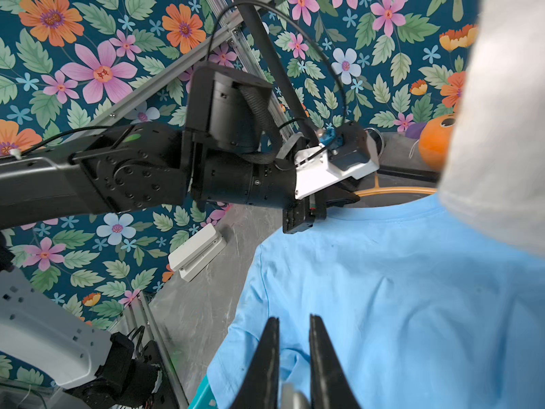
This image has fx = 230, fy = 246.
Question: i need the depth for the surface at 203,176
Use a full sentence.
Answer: The z-distance from the camera to the surface at 203,176 is 225mm.

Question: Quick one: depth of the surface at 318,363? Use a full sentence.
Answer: Looking through the camera, the surface at 318,363 is about 64mm away.

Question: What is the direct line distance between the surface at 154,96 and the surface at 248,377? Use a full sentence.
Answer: The 3D distance between the surface at 154,96 and the surface at 248,377 comes to 752mm.

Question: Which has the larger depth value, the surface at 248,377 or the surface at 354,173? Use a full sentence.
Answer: Of the surface at 248,377 and the surface at 354,173, the one with the larger depth is the surface at 354,173.

